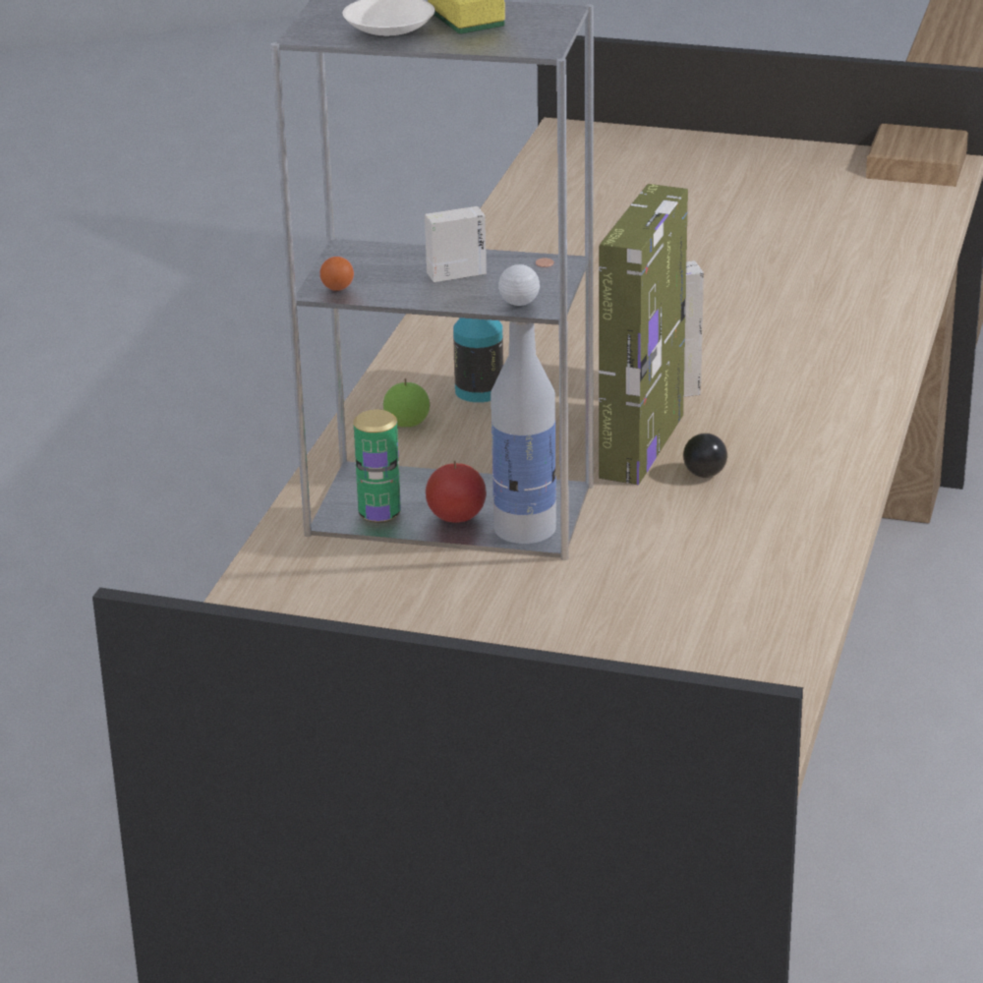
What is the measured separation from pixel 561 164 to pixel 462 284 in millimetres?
248

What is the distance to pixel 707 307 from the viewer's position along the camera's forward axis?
362.5cm

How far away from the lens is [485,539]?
3.072 m

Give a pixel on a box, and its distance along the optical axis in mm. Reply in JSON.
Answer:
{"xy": [455, 244], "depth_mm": 2958}

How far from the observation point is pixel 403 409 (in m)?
3.298

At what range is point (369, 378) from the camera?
3.455 metres

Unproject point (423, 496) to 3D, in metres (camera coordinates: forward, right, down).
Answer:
(3.163, -0.086, 0.007)

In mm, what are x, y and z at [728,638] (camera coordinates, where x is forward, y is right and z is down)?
(2886, 271, 168)

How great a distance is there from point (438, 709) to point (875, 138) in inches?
69.48

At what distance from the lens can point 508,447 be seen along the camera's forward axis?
2.999 metres

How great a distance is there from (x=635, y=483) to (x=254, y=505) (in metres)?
1.342

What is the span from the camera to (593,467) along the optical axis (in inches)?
124.99

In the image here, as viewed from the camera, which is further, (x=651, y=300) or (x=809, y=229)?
(x=809, y=229)

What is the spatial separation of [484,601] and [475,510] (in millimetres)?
159

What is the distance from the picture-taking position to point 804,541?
306.6 cm

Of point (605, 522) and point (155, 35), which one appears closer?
point (605, 522)

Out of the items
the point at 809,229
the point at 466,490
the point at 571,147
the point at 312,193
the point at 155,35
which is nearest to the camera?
the point at 466,490

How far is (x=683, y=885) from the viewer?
265.3 centimetres
